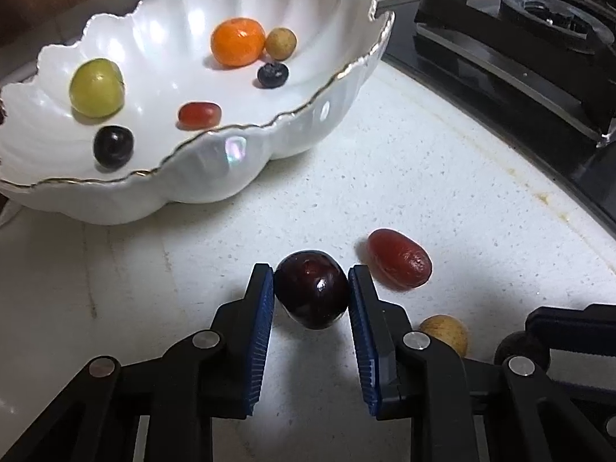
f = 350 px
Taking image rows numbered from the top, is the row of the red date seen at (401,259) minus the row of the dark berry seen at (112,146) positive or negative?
Positive.

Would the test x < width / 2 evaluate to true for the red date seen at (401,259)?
No.

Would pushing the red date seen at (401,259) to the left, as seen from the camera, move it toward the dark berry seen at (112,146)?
Yes.

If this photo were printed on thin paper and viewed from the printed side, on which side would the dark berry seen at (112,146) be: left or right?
Left.

